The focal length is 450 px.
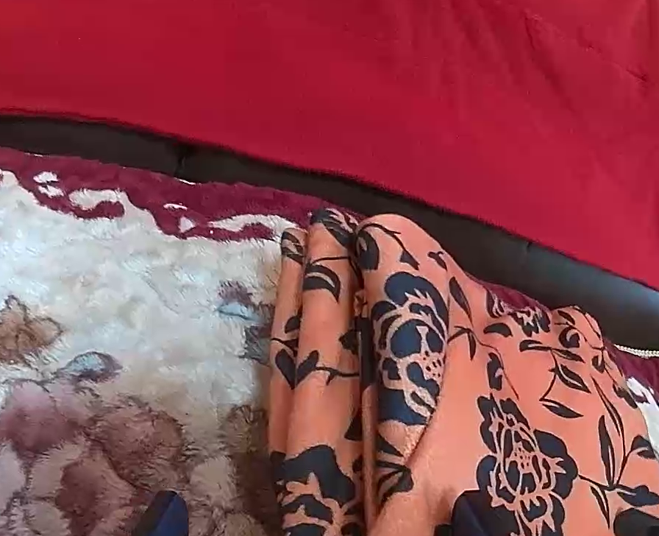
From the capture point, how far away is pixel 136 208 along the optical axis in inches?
10.22

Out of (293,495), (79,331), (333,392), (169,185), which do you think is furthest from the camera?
(169,185)

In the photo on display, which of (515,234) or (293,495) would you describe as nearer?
(293,495)

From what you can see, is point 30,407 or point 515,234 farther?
point 515,234

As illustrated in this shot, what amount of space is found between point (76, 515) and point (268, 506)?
70 millimetres

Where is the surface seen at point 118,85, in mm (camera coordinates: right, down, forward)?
(-154, -147, 297)

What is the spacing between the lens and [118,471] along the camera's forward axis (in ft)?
0.438

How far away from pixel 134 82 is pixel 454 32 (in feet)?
0.840

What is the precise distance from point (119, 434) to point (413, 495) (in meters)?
0.111

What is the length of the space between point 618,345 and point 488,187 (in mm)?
249

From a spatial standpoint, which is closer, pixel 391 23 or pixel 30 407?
pixel 30 407

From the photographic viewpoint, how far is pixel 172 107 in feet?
1.019

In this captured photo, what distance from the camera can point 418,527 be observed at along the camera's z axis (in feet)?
0.295

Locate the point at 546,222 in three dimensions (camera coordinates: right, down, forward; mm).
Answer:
(198, -50, 382)

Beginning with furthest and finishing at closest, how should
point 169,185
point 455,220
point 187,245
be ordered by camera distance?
point 455,220 → point 169,185 → point 187,245

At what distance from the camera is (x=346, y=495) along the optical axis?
104mm

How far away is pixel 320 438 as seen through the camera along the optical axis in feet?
0.371

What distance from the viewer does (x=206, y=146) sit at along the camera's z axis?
0.330 meters

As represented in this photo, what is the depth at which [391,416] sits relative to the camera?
0.354 feet

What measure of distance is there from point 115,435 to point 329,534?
9.3 cm

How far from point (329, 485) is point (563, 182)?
0.376 m

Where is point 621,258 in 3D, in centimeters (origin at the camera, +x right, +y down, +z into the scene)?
(30.6, -2.7, 40.7)

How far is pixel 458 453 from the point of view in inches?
4.42
